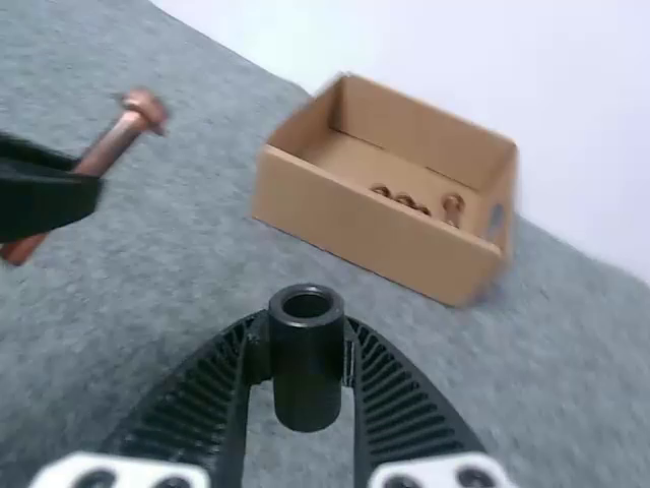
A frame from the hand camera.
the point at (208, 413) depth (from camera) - 9.0 cm
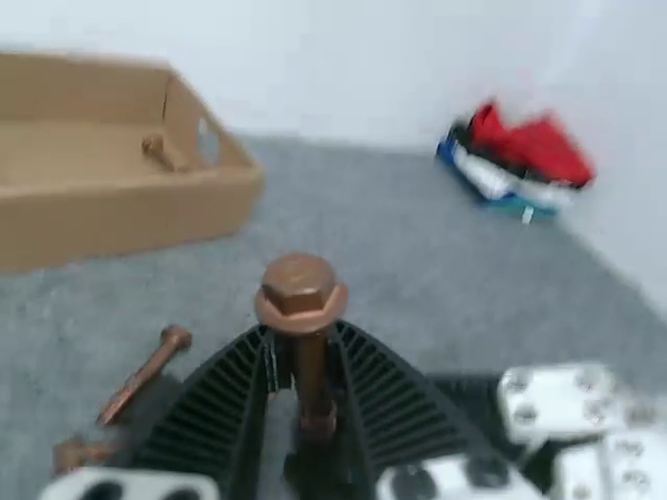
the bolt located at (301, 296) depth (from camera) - 10.6 cm
